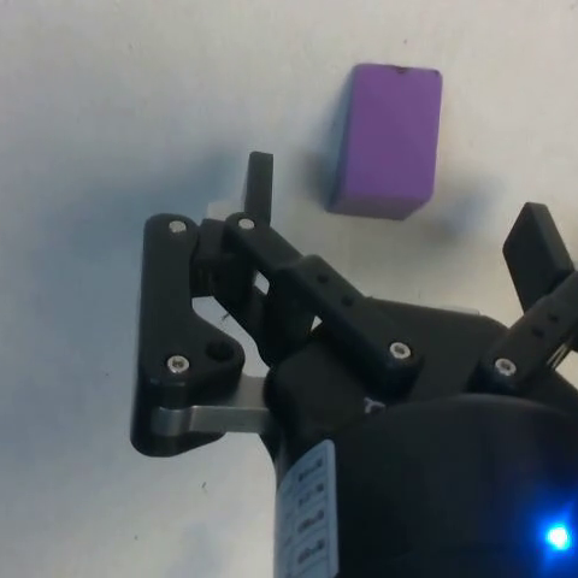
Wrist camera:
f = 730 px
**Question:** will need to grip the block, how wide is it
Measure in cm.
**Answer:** 3.0 centimeters

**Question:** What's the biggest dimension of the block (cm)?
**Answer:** 5.4 centimeters

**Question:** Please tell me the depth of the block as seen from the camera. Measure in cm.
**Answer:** 24.0 centimeters

